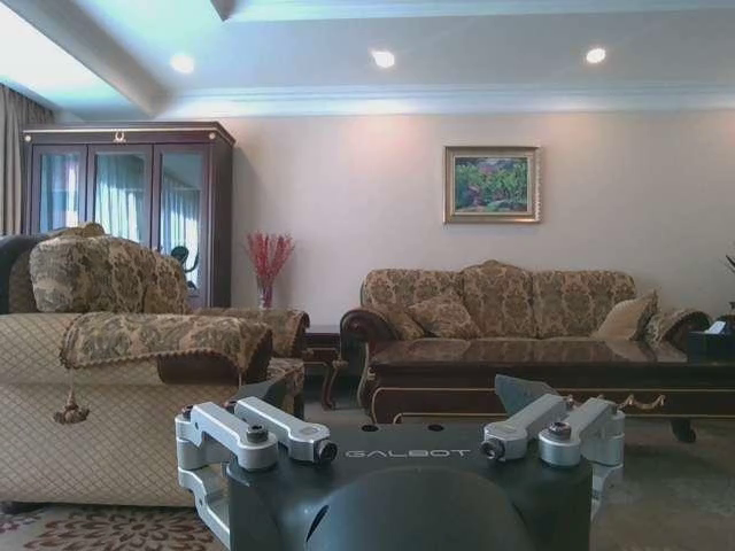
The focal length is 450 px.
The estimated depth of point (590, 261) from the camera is 373 centimeters.
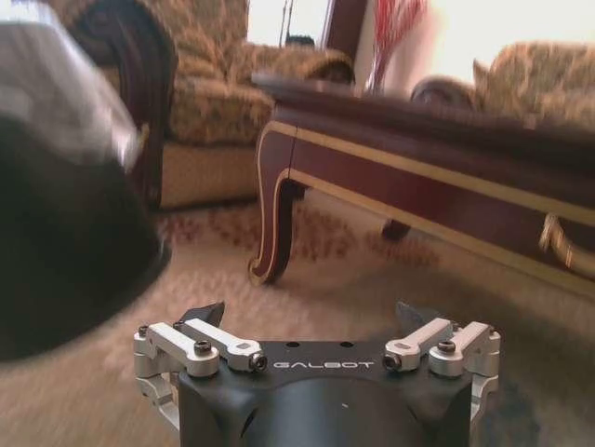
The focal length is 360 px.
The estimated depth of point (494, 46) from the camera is 222 centimeters.
